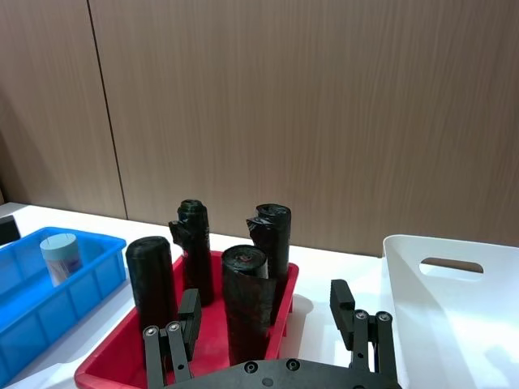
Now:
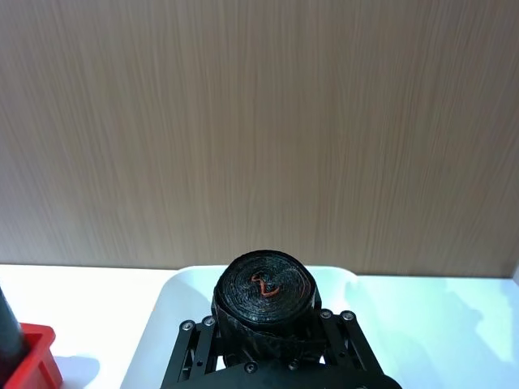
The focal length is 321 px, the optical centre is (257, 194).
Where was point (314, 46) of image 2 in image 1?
[505, 78]
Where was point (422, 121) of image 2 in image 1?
out of view
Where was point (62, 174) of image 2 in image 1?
[277, 166]
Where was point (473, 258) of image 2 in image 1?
out of view
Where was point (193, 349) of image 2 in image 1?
on the gripper
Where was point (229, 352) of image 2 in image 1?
on the gripper
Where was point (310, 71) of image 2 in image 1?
[498, 97]
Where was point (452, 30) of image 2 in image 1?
out of view
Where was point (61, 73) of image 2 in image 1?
[300, 94]
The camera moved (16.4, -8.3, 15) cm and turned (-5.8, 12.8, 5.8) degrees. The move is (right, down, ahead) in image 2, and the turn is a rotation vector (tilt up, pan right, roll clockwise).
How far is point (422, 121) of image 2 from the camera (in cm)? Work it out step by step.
In image 1: out of view, so can't triangulate
Estimated depth ≈ 36.9 cm
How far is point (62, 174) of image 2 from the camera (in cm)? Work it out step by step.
In image 1: (277, 166)
Lens distortion: small
Corrected for the turn = (277, 166) rotated by (5.8, -12.8, -5.8) degrees = (200, 134)
Parallax in x = 200 − 62 = 138 px
Pixels from centre = 200 − 257 = -57 px
Depth = (focal length × move right − pixels from centre × move ahead) ÷ parallax = (321 × 16.4 − (-57) × 15) ÷ 138 = (5264.4 − (-855)) ÷ 138 = 6119.4 ÷ 138 = 44.3 cm
